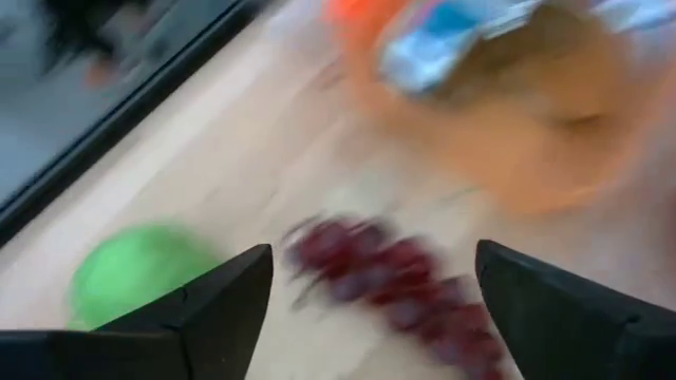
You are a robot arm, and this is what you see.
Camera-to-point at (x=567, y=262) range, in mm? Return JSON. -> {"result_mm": 220}
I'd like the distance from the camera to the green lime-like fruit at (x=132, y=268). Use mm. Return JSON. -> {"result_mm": 196}
